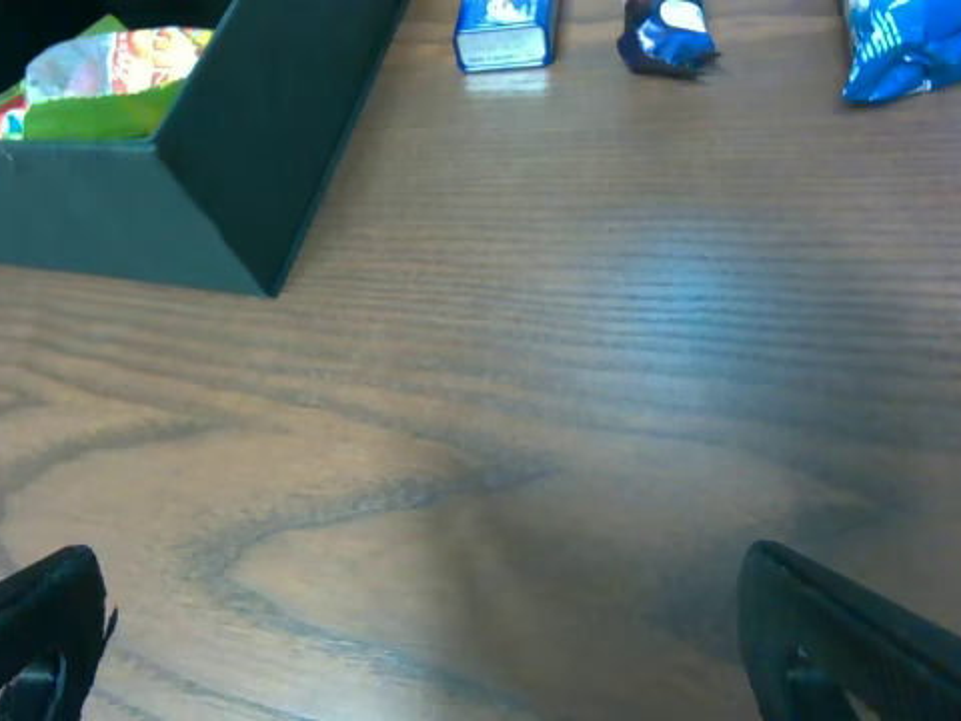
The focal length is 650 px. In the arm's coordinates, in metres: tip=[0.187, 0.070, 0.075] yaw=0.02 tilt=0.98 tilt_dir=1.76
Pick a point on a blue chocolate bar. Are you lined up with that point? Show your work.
Blue chocolate bar: pixel (503, 39)
Going straight down, the gripper lands at: (496, 659)
Offset right in the image ≈ 0.021 m
Offset up in the image ≈ 0.227 m
Image right, in the arm's axes = (cos(yaw), sin(yaw)) = (cos(0.02), sin(0.02)) = (1.000, 0.020)
Image up, in the arm's axes = (-sin(yaw), cos(yaw)) = (-0.020, 1.000)
Move = offset right × image right + offset up × image up = 0.021 × (1.000, 0.020) + 0.227 × (-0.020, 1.000) = (0.016, 0.227) m
New position = tip + move = (0.187, 0.070) + (0.016, 0.227) = (0.203, 0.297) m
Length of the move = √(0.016² + 0.227²) = 0.228 m
Lined up (within 0.02 m)? 0.228 ≥ 0.02, so no
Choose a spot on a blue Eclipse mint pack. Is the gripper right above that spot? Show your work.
Blue Eclipse mint pack: pixel (663, 43)
Going straight down, the gripper lands at: (496, 659)
Offset right in the image ≈ 0.077 m
Offset up in the image ≈ 0.199 m
Image right, in the arm's axes = (cos(yaw), sin(yaw)) = (cos(0.02), sin(0.02)) = (1.000, 0.020)
Image up, in the arm's axes = (-sin(yaw), cos(yaw)) = (-0.020, 1.000)
Move = offset right × image right + offset up × image up = 0.077 × (1.000, 0.020) + 0.199 × (-0.020, 1.000) = (0.073, 0.201) m
New position = tip + move = (0.187, 0.070) + (0.073, 0.201) = (0.260, 0.271) m
Length of the move = √(0.073² + 0.201²) = 0.214 m
Lined up (within 0.02 m)? 0.214 ≥ 0.02, so no
